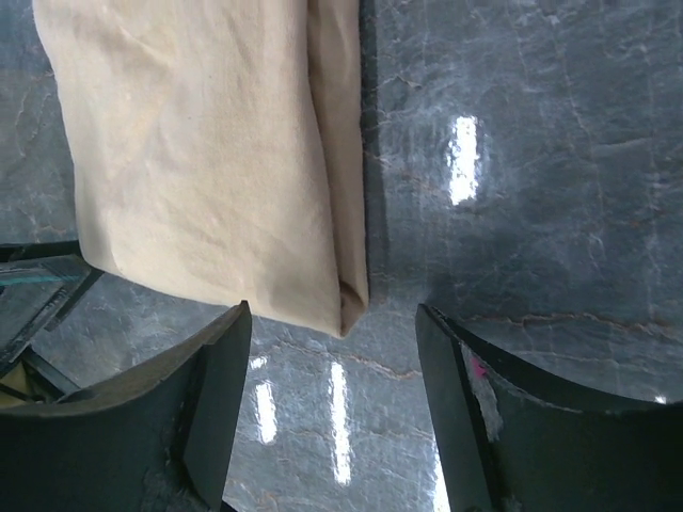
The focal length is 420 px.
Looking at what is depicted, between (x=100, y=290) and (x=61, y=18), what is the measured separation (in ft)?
0.637

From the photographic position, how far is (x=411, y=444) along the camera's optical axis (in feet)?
0.575

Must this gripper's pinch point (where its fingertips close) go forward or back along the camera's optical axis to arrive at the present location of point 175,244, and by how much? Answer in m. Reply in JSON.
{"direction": "forward", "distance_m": 0.026}

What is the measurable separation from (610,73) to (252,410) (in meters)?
0.228

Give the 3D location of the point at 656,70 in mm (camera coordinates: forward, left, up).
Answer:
(96, -73, 43)

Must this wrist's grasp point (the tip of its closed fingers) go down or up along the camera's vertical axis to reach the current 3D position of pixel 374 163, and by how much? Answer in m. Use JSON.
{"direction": "up", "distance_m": 0.054}

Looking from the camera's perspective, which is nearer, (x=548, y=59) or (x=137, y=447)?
(x=137, y=447)

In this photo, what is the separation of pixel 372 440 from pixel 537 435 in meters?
0.139

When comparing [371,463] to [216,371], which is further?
[371,463]

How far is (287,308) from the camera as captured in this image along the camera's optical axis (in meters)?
0.156

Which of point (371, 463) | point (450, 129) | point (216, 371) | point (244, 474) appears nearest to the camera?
point (216, 371)

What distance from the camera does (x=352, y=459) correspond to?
0.661 feet

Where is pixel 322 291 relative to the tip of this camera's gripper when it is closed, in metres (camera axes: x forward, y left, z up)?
(0.000, 0.004, 0.008)

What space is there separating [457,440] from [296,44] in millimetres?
122

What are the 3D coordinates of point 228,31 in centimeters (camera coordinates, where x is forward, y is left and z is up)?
(13.4, 3.6, 7.3)

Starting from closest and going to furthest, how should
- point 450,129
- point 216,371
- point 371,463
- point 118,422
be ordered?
point 118,422
point 216,371
point 450,129
point 371,463

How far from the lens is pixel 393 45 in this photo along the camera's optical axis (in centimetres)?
13.1

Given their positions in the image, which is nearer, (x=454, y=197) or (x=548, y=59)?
(x=548, y=59)

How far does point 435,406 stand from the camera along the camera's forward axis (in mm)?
125

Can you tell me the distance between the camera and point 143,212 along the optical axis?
185 mm

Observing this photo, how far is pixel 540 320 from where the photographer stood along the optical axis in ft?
0.420

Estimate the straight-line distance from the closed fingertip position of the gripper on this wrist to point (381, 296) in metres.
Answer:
0.023

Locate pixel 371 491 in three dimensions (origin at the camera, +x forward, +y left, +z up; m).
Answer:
(0.200, -0.016, -0.113)

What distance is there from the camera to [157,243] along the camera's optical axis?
183mm

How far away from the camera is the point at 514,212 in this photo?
4.86 inches

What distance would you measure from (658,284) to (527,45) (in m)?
0.071
